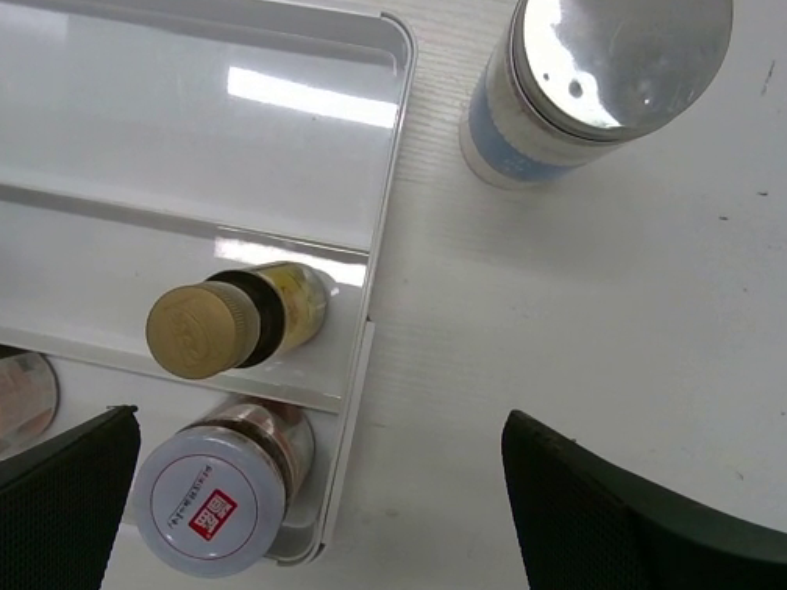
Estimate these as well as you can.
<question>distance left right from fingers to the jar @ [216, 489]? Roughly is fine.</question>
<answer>Something like 5 cm left.</answer>
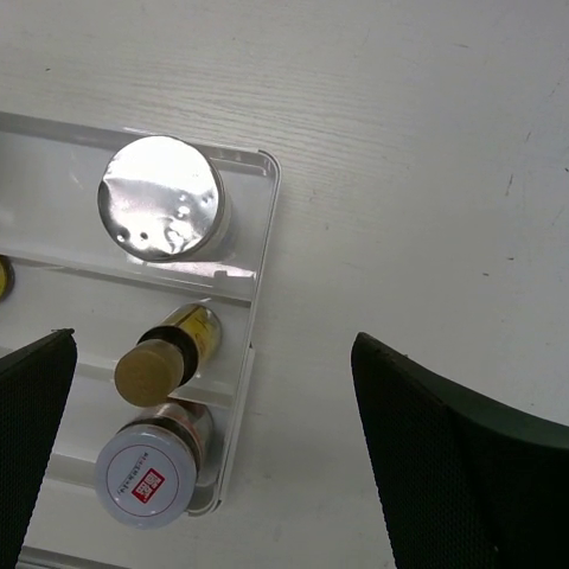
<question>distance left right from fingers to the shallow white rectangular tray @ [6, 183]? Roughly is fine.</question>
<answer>Something like 18 cm left.</answer>
